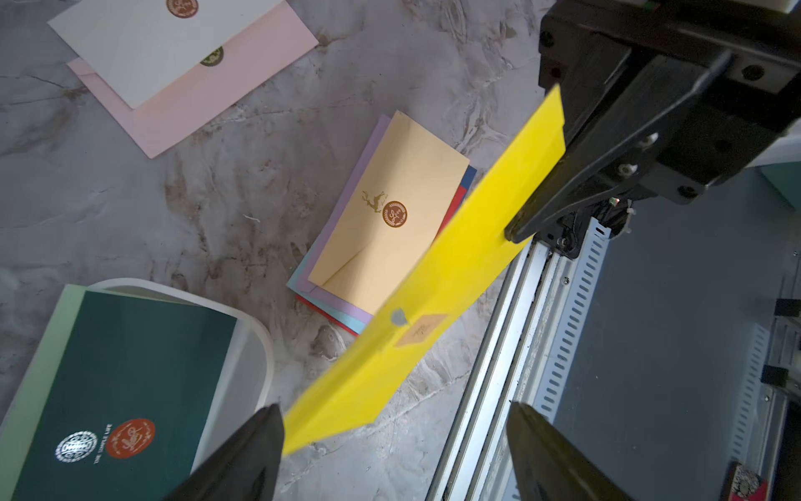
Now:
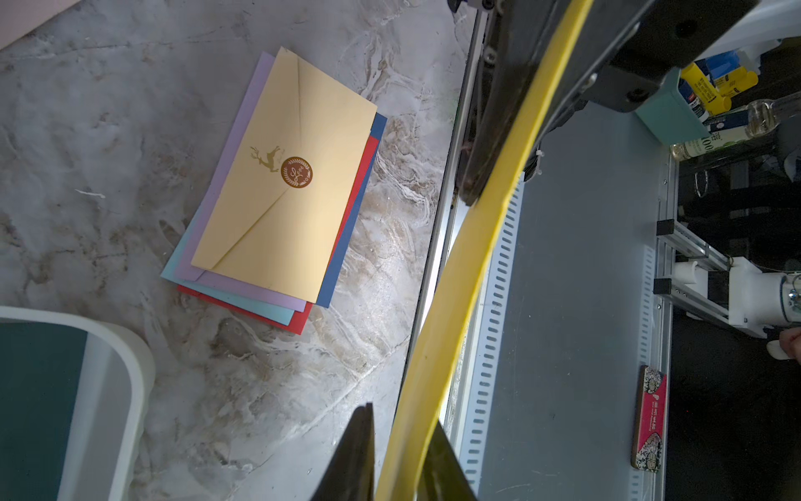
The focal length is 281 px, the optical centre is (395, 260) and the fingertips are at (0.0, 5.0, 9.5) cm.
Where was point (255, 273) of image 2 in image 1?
[352, 293]
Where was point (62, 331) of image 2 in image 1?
[224, 317]
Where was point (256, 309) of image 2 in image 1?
[348, 323]
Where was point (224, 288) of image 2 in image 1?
[328, 302]
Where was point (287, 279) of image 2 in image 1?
[374, 301]
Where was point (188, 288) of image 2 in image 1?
[303, 297]
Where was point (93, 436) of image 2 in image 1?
[228, 395]
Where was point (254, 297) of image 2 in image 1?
[348, 312]
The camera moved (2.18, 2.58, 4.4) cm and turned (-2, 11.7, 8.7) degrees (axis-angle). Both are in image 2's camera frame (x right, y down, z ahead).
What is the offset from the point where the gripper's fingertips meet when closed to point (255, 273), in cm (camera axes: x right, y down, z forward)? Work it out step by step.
Match in image 1: (352, 293)
Lens distortion: small
Without the rotation = (352, 293) rotated by (2, -11.7, -8.7) degrees = (296, 295)
Parallax in x = 296 - 255 = 41 px
Pixels from centre = 296 - 395 = -99 px
Depth = (focal length · move right - pixels from centre · move ahead) / parallax = (281 · 2.18 - (-99) · 4.4) / 41 = (612.58 - (-435.6)) / 41 = 1048.18 / 41 = 25.6 cm
Right of the camera = (x - centre x) · depth / focal length = (255 - 395) · 25.6 / 281 = -12.8 cm
Down from the camera = (y - centre y) · depth / focal length = (273 - 260) · 25.6 / 281 = 1.2 cm
Offset = (right, down, depth) - fingertips = (-12.8, 1.2, 25.6) - (0.0, 5.0, 9.5) = (-12.8, -3.8, 16.1) cm
Between the fingers? no
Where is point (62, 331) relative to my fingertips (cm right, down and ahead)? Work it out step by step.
Match in image 1: (224, 317)
Lens distortion: small
Without the rotation = (224, 317) rotated by (2, -11.7, -8.7) degrees = (148, 349)
Parallax in x = 148 - 62 = 86 px
Pixels from centre = 148 - 395 = -247 px
Depth = (focal length · move right - pixels from centre · move ahead) / parallax = (281 · 2.18 - (-247) · 4.4) / 86 = (612.58 - (-1086.8)) / 86 = 1699.38 / 86 = 19.8 cm
Right of the camera ≈ -23.5 cm
Down from the camera ≈ 4.6 cm
Offset = (right, down, depth) - fingertips = (-23.5, 4.6, 19.8) - (0.0, 5.0, 9.5) = (-23.5, -0.4, 10.3) cm
Between the fingers? no
